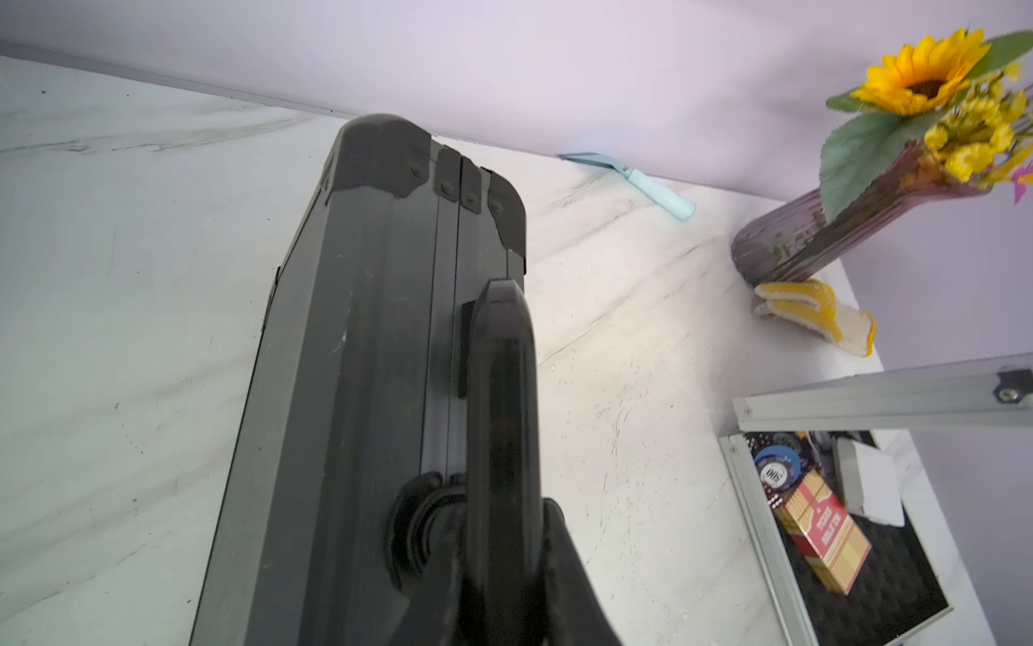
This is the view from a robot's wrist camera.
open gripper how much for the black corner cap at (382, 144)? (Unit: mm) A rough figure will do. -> roughly 36mm
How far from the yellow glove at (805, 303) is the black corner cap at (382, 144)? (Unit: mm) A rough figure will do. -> Around 565mm, point to point.
